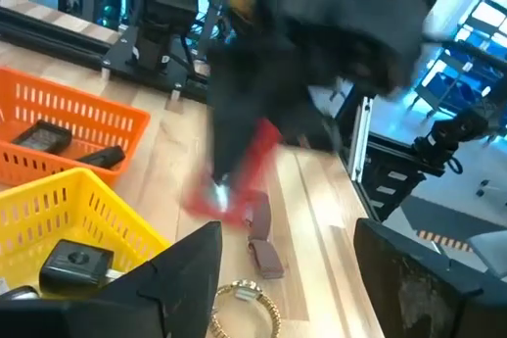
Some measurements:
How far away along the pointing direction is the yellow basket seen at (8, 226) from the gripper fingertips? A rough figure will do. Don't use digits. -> One hundred two millimetres
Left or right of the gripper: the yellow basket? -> Left
